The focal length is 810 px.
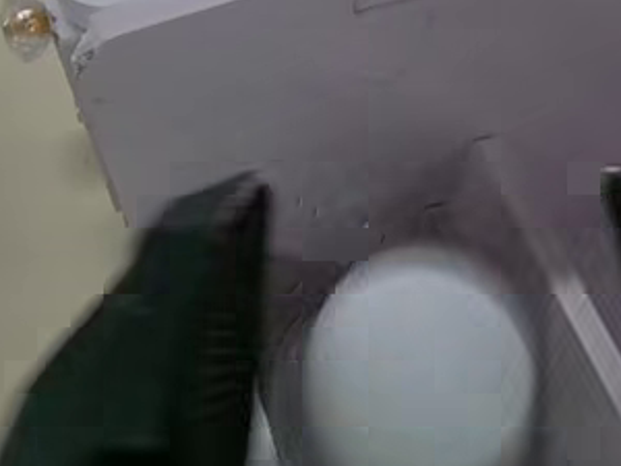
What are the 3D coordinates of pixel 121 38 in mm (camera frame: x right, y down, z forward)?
(-21, -22, 91)

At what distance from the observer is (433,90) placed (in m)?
0.118

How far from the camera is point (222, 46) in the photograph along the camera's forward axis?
9.6 cm

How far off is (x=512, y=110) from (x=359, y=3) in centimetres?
4.4

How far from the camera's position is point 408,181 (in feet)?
0.453

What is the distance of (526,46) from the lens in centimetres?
11.8

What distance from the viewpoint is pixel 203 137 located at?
111 millimetres

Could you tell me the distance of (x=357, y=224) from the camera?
14.5cm

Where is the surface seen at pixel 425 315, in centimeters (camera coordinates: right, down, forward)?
(1.4, 0.9, 9.6)

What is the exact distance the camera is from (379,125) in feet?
0.396

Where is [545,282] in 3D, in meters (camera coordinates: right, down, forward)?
(0.035, 0.007, 0.121)

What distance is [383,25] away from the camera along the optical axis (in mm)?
102

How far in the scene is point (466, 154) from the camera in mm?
137
